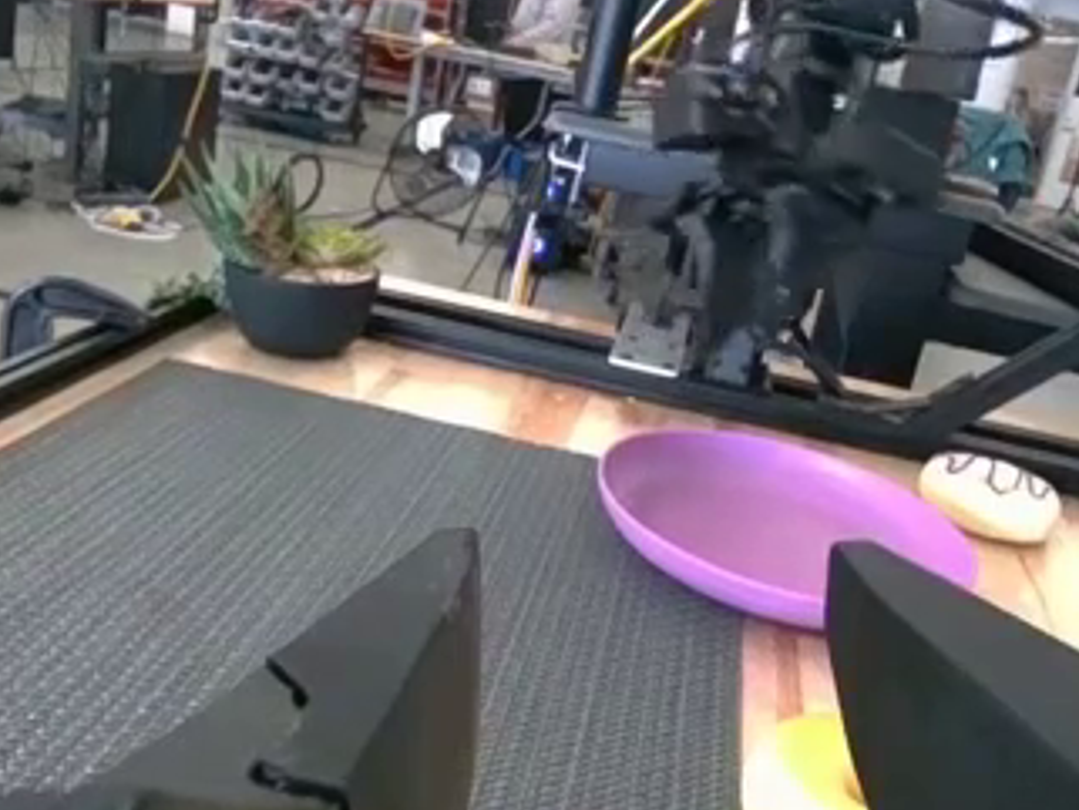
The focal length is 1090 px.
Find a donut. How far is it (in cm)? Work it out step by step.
Position in the image: (983, 489)
Edge pixels: (923, 476), (1054, 520)
Apparent size = √((1054 − 923)² + (520 − 476)²) = 138 px
Physical size ≈ 8.3 cm
Depth = focal length × physical size ÷ apparent size = 1090 × 8.3 ÷ 138 = 65.6 cm
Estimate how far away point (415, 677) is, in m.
0.074
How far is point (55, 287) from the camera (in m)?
0.674
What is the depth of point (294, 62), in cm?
464.1
